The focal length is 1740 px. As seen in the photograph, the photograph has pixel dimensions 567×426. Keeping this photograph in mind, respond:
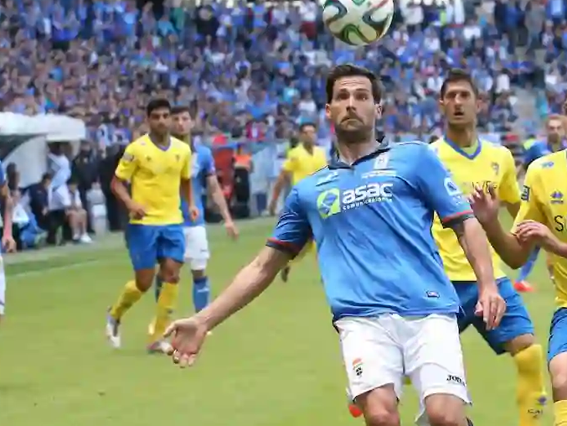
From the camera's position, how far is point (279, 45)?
47.4 meters

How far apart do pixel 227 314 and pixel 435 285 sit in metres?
0.84

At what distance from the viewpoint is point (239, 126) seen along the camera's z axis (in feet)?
140

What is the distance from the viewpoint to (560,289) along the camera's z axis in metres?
7.66

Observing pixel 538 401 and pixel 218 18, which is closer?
pixel 538 401

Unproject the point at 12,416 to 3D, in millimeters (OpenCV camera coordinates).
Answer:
(-1853, 1393, 12001)

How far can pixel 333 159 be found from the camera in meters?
7.40

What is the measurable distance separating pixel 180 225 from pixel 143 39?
30.6 m

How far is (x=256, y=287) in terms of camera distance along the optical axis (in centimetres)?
714

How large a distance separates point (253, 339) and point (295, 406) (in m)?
4.23

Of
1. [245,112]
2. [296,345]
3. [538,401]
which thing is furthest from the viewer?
[245,112]

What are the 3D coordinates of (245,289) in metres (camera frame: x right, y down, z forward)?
(-0.15, 0.31, 7.11)

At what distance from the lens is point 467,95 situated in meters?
9.82

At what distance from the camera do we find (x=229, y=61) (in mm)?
46466

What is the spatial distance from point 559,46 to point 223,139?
14318 mm

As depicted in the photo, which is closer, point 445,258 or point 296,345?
point 445,258

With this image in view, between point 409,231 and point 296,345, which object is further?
point 296,345

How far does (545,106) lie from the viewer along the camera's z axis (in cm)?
4509

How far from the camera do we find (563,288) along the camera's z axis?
7.66 m

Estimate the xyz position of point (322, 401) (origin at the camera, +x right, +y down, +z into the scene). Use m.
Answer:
(0.28, 1.32, 12.18)

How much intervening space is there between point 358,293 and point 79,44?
37277 millimetres

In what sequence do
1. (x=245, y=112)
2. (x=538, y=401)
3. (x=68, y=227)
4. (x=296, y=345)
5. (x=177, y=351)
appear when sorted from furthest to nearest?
(x=245, y=112) → (x=68, y=227) → (x=296, y=345) → (x=538, y=401) → (x=177, y=351)

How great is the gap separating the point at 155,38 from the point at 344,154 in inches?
1554
